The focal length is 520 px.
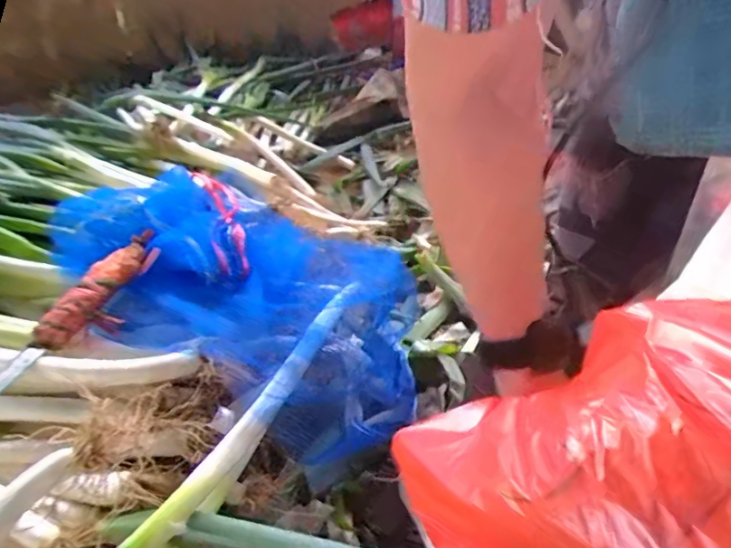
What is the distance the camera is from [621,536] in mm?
174

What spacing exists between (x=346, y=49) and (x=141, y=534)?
1950mm

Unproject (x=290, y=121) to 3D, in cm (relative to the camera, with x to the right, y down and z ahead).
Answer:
(-20.8, -42.5, 144.4)

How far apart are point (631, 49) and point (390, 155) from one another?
0.912 m

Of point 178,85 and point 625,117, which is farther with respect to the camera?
point 178,85

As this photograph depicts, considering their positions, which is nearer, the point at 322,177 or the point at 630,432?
the point at 630,432

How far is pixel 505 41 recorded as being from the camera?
250mm

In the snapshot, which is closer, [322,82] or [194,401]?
[194,401]

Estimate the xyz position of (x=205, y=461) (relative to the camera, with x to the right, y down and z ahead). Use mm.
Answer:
(-128, 150, 415)

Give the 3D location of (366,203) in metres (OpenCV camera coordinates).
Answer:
(0.003, -0.139, 1.030)

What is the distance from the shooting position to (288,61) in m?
1.942

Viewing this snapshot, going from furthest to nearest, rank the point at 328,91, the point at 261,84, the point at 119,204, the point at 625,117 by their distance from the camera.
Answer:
the point at 328,91, the point at 261,84, the point at 119,204, the point at 625,117

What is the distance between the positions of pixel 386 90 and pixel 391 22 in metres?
0.643

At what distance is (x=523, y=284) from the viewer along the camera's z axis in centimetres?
33.2

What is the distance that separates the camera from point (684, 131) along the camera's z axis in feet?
1.077

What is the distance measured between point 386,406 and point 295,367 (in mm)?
164

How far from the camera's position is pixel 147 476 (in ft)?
1.392

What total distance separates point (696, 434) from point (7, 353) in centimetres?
55.0

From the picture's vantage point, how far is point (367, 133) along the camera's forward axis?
1294mm

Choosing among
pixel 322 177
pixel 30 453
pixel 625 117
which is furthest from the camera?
pixel 322 177

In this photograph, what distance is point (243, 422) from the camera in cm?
44.3

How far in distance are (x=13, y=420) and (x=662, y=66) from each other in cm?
57.7

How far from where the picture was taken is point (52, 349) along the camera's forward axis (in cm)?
49.3
